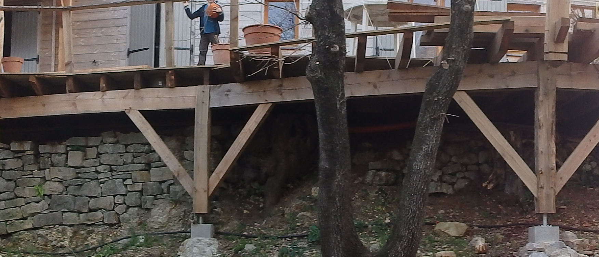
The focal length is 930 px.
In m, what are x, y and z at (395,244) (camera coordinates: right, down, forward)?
(0.82, 0.99, 7.99)

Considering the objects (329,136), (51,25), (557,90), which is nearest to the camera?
(329,136)

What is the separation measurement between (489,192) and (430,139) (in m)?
2.86

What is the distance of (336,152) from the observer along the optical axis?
8078mm

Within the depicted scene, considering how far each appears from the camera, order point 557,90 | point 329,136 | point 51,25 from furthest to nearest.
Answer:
point 51,25
point 557,90
point 329,136

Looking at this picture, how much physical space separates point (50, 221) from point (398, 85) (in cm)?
474

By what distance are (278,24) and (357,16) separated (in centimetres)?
159

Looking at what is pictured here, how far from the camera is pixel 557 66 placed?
9.17 metres

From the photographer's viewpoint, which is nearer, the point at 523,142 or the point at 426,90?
the point at 426,90

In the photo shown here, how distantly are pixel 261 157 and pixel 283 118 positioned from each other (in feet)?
1.88

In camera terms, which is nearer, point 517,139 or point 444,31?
point 444,31

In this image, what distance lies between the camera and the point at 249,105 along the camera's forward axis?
1056 cm

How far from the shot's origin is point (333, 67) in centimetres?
802

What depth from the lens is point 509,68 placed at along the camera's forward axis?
30.5ft

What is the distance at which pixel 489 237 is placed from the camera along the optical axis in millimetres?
9506

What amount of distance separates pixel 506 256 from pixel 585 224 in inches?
44.4

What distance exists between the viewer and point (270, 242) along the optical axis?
991cm

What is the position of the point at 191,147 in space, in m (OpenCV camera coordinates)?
(-1.34, 0.23, 11.54)

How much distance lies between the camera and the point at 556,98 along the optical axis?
10.2m

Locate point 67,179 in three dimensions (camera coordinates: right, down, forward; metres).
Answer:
(-2.90, 0.63, 11.61)

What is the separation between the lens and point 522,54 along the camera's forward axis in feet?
33.8

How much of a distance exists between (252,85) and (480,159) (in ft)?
9.22

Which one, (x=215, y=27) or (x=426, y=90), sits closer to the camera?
(x=426, y=90)
